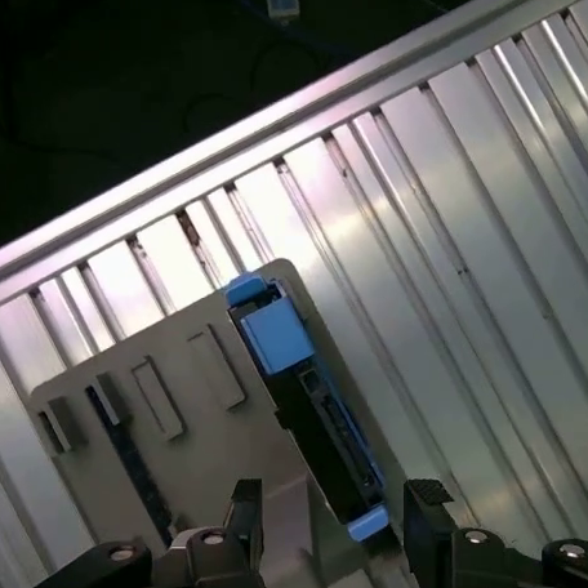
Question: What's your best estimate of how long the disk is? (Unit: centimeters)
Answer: The true length of the disk, not its pixel size, is 11.3 centimeters.

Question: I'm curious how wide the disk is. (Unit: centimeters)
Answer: From the image, the width of the disk is estimated at 2.6 centimeters.

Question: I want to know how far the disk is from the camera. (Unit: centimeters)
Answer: The disk sits 20.9 centimeters from the camera.

